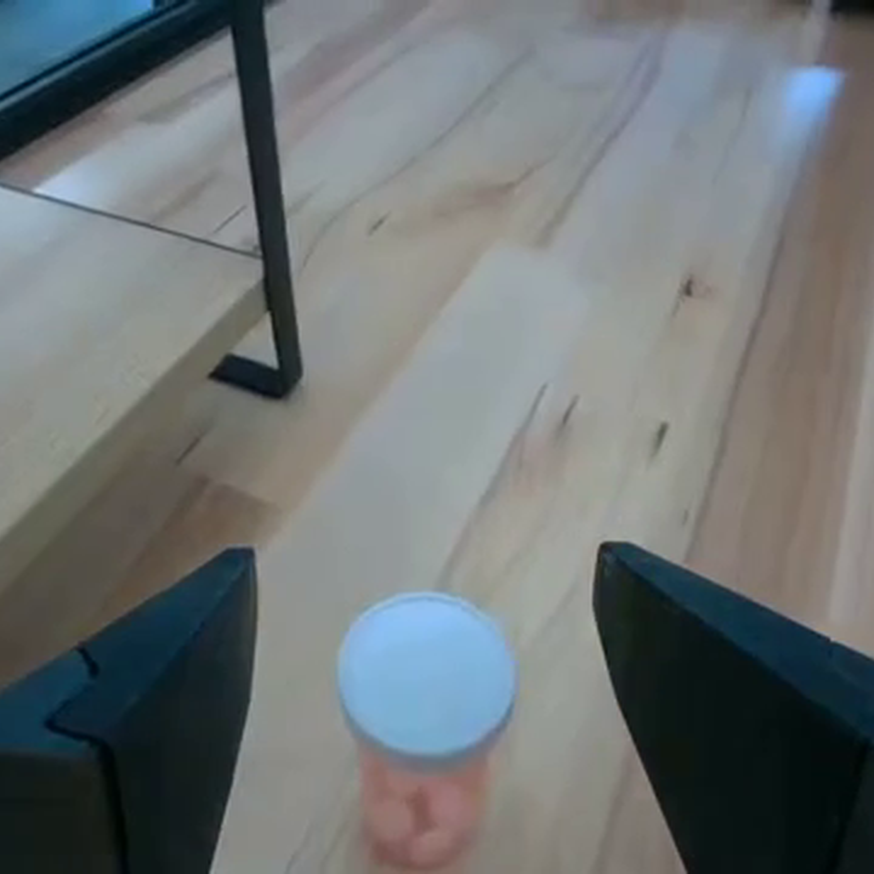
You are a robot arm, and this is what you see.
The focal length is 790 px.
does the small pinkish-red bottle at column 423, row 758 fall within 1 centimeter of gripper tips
No
